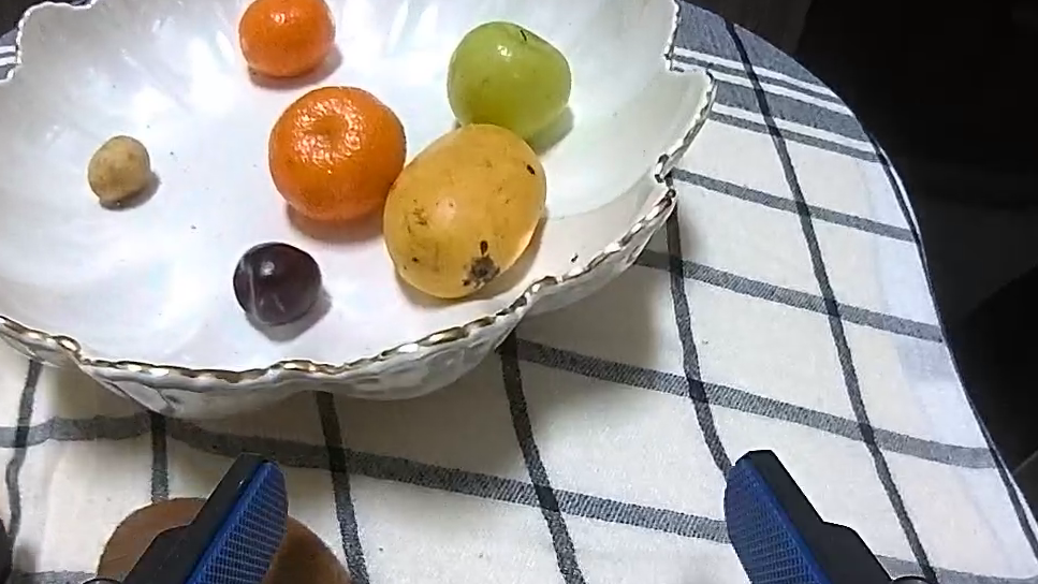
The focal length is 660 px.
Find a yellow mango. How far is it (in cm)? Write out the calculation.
Pixel: (464, 209)
Opposite edges: (402, 169), (525, 255)
Apparent size = √((525 - 402)² + (255 - 169)²) = 150 px
Physical size ≈ 4.7 cm
Distance = focal length × physical size / apparent size = 660 × 4.7 / 150 = 20.7 cm
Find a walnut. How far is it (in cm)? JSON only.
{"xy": [120, 169], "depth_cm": 22.3}
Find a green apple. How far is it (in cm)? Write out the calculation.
Pixel: (509, 77)
Opposite edges: (450, 62), (569, 102)
Apparent size = √((569 - 450)² + (102 - 62)²) = 126 px
Physical size ≈ 4.7 cm
Distance = focal length × physical size / apparent size = 660 × 4.7 / 126 = 24.6 cm
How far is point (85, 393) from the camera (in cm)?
19.0
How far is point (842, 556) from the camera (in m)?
0.079
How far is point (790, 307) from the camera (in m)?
0.232
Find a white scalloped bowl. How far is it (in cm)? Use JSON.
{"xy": [67, 56], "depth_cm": 24.0}
